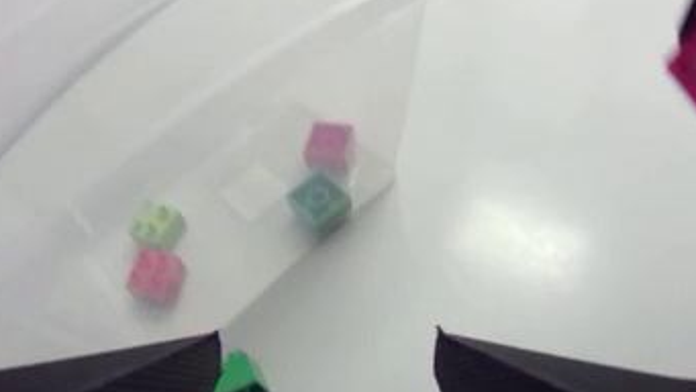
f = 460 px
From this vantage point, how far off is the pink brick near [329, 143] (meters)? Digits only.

0.243

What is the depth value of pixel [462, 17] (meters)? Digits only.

0.468

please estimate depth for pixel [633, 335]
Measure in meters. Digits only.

0.253

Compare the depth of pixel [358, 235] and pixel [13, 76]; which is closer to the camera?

pixel [13, 76]

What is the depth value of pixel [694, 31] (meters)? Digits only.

0.110

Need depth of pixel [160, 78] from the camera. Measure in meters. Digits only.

0.305

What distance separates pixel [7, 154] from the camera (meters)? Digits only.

0.234

